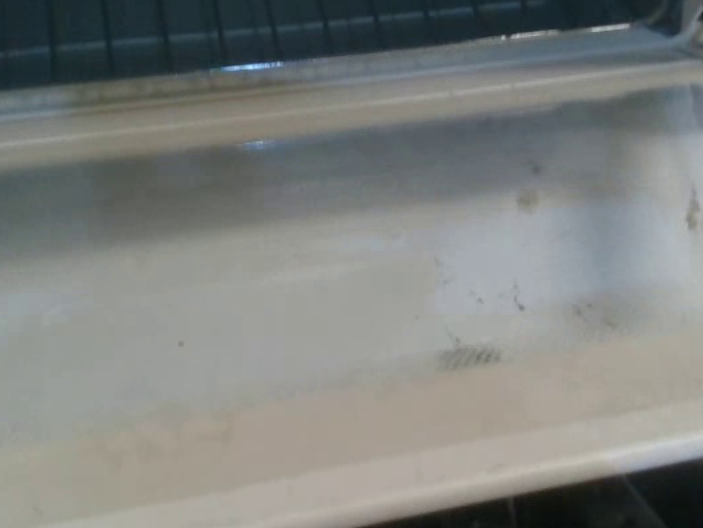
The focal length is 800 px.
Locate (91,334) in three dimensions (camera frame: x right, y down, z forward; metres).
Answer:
(-0.108, 0.029, 0.331)

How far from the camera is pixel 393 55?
351 mm

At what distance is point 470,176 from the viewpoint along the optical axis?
1.274 feet

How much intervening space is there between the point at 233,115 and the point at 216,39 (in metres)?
0.06

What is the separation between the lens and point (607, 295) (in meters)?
0.37

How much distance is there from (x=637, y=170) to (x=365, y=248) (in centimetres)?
14.3

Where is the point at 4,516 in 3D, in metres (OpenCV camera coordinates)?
(-0.127, 0.093, 0.294)

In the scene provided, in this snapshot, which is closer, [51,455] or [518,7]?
[51,455]

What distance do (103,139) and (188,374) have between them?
0.11 meters

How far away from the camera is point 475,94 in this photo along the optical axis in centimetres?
37.2

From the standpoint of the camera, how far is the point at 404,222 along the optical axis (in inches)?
14.67

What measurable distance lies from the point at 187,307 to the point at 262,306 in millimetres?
32

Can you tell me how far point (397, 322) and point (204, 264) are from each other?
8.8cm

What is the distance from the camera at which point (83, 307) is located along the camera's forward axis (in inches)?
13.22

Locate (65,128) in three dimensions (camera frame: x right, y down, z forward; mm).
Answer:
(-120, -57, 337)

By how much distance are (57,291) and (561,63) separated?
0.802ft

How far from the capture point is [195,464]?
311 mm

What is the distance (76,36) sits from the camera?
15.06 inches

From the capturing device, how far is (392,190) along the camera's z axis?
1.247ft
